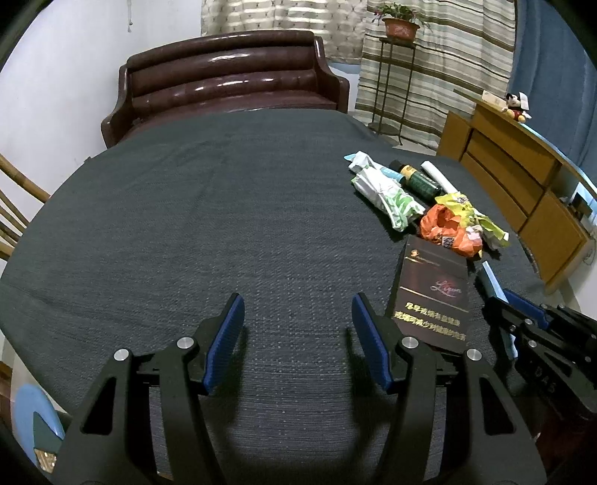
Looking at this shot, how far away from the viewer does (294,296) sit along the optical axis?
0.478 feet

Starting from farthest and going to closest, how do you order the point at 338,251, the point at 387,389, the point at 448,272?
the point at 338,251, the point at 448,272, the point at 387,389

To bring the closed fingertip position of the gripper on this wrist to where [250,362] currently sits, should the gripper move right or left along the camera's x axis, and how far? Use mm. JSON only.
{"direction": "left", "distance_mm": 27}

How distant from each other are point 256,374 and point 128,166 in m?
0.358

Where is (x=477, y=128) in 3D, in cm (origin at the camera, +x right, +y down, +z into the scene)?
(105.4, -66.4, 93.4)

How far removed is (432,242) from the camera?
0.525 ft

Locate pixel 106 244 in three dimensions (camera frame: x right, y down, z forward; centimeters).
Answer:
(-19.1, 0.4, 16.8)

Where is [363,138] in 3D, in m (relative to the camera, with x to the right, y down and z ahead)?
(0.124, -0.200, 0.405)

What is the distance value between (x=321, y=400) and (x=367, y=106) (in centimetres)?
222.7

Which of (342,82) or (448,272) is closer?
(448,272)

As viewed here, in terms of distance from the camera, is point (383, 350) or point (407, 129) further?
point (407, 129)

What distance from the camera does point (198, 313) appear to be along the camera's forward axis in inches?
5.21

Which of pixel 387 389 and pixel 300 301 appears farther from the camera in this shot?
pixel 300 301

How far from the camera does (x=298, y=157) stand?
10.79 inches

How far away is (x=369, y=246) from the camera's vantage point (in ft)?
0.581

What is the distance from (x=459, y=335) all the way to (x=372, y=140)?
1.308 ft

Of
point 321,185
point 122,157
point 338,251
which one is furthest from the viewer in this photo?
point 122,157

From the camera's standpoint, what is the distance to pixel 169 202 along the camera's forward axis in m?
0.211

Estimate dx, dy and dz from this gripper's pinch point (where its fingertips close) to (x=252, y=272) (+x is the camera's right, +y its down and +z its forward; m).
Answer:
(-0.033, -0.013, 0.026)

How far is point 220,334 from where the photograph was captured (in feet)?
0.264

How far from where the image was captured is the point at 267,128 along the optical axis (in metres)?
0.376

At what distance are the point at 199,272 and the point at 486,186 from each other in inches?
57.72

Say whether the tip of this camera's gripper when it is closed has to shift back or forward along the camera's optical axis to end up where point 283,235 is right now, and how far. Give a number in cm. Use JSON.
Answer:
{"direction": "forward", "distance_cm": 5.2}

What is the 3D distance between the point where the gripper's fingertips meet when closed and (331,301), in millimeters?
25

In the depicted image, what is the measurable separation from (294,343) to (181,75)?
6.751 ft

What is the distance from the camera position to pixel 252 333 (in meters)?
0.127

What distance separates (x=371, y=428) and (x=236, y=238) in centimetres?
16.2
